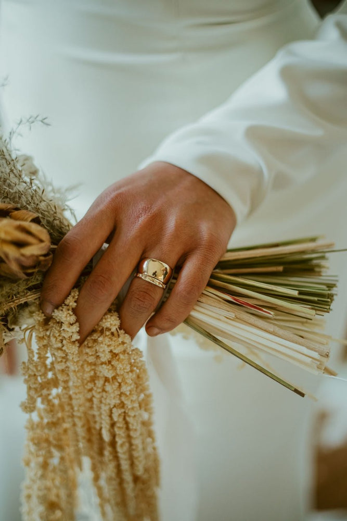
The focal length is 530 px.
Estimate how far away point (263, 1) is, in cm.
46.3
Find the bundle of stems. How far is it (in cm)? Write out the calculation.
Location: (270, 305)
Endpoints: (185, 322), (334, 291)
Size in the image = sqrt((334 - 185)^2 + (322 - 291)^2) = 152 px
True size ≈ 10.0 cm
Depth = focal length * true size / size in the image = 530 * 10.0 / 152 = 34.9 cm
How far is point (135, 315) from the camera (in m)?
0.318
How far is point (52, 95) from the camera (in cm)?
46.7
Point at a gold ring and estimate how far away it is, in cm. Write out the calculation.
Location: (154, 272)
Endpoints: (138, 265), (170, 278)
Size in the image = sqrt((170 - 138)^2 + (278 - 265)^2) = 35 px
True size ≈ 2.0 cm
Depth = focal length * true size / size in the image = 530 * 2.0 / 35 = 30.3 cm
